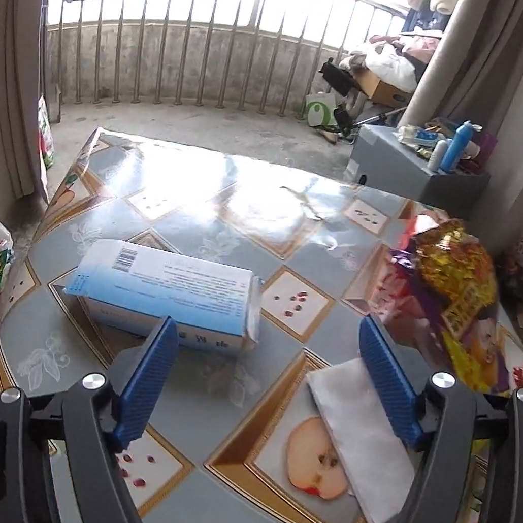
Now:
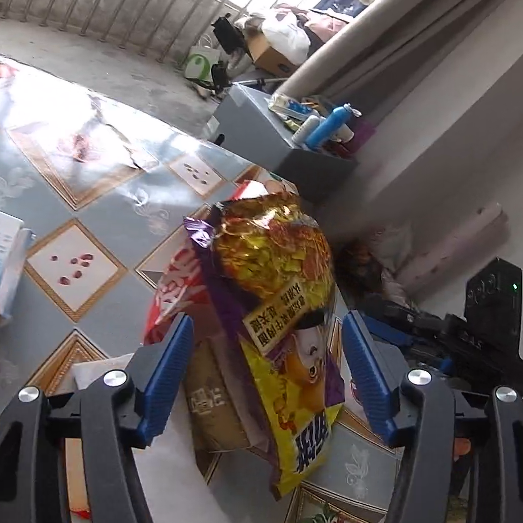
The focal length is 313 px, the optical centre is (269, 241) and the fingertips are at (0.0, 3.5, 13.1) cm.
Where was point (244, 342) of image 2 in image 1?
[444, 331]
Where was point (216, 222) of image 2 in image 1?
[413, 249]
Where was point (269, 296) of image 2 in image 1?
[456, 297]
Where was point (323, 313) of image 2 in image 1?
[492, 308]
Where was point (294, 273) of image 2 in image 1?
[469, 280]
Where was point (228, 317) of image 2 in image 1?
[431, 315]
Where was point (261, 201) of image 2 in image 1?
[439, 230]
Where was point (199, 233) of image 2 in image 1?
[403, 259]
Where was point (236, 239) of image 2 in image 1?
[429, 259]
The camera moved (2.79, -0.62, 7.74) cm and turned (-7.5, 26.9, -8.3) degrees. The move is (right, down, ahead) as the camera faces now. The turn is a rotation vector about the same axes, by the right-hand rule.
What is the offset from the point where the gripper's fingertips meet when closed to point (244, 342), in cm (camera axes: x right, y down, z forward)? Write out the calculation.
Match in image 1: (444, 331)
Lens distortion: too large to triangulate
Depth by eye ~ 15.6 cm
Right of the camera ~ -1.3 cm
Down from the camera ~ 5.2 cm
Offset = (right, down, depth) - fingertips = (-1.3, 5.2, 15.6) - (0.0, 3.5, 13.1) = (-1.3, 1.7, 2.5) cm
Between the fingers? no
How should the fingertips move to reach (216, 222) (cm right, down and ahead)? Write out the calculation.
Match in image 1: (413, 249)
Lens distortion: too large to triangulate
Depth by eye ~ 17.6 cm
Right of the camera = (x - centre x) * depth / focal length = (216 - 269) * 17.6 / 313 = -3.0 cm
Down from the camera = (y - centre y) * depth / focal length = (222 - 241) * 17.6 / 313 = -1.1 cm
Offset = (right, down, depth) - fingertips = (-3.0, -1.1, 17.6) - (0.0, 3.5, 13.1) = (-3.0, -4.6, 4.5) cm
Between the fingers? no
